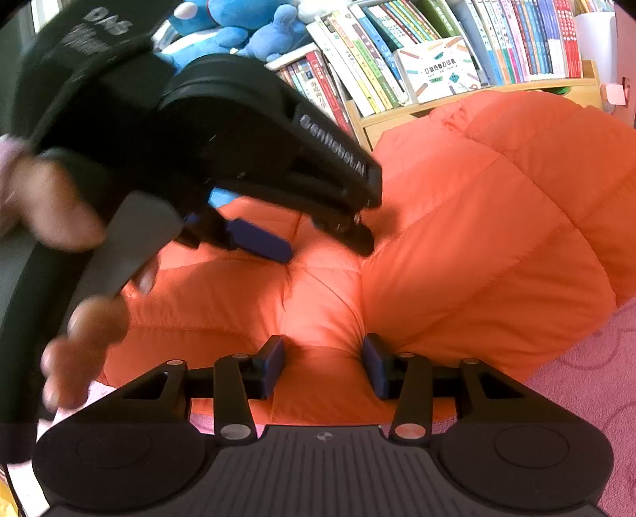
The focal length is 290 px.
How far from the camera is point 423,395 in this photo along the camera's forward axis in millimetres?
70

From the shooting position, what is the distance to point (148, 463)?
0.040 m

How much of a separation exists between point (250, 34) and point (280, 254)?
459mm

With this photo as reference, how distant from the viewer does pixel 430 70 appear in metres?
0.351

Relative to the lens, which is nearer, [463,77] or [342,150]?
[342,150]

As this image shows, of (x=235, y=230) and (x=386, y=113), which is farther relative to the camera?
(x=386, y=113)

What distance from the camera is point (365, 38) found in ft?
1.258

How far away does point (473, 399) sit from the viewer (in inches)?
2.49

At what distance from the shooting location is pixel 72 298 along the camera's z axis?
0.210 feet

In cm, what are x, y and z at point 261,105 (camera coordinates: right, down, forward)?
(-1.6, -4.3, 6.7)

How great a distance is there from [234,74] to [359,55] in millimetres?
471

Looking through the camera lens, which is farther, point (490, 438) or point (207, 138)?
point (207, 138)

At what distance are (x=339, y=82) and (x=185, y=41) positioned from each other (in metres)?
0.293

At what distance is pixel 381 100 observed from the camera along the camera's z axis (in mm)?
446

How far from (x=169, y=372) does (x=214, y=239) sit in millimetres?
102

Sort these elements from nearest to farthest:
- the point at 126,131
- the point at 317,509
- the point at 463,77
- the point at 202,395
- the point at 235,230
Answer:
1. the point at 317,509
2. the point at 126,131
3. the point at 202,395
4. the point at 235,230
5. the point at 463,77

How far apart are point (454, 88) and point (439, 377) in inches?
17.72

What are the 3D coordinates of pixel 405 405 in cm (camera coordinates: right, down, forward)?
(2.0, 3.2, 6.6)

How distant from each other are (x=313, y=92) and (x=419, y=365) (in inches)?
18.52

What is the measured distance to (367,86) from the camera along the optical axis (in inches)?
17.20

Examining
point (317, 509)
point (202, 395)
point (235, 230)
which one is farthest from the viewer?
point (235, 230)

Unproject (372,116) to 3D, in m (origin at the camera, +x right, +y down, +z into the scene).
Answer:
(0.078, -0.253, 0.432)

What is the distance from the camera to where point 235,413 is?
6.2 cm
